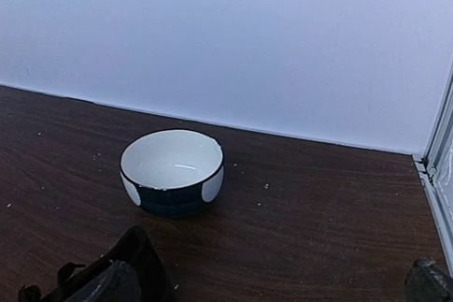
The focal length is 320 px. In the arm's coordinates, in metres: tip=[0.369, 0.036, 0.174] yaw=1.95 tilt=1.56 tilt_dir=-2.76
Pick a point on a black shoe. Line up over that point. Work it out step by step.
Black shoe: at (134, 249)
Where the gripper would land: below the picture
Gap right in the picture ~ -0.092 m
Gap up in the picture ~ 0.082 m
Picture right, in the arm's axes = (cos(yaw), sin(yaw)) = (cos(1.95), sin(1.95)) = (-0.370, 0.929)
Picture up, in the arm's axes = (-sin(yaw), cos(yaw)) = (-0.929, -0.370)
Move = gap right * picture right + gap up * picture up = -0.092 * (-0.370, 0.929) + 0.082 * (-0.929, -0.370) = (-0.042, -0.116) m
New position = tip + move = (0.369, 0.036) + (-0.042, -0.116) = (0.327, -0.080) m
Length of the move = sqrt((-0.042)**2 + (-0.116)**2) = 0.123 m
Already lined up (within 0.02 m)? 0.123 >= 0.02, so no
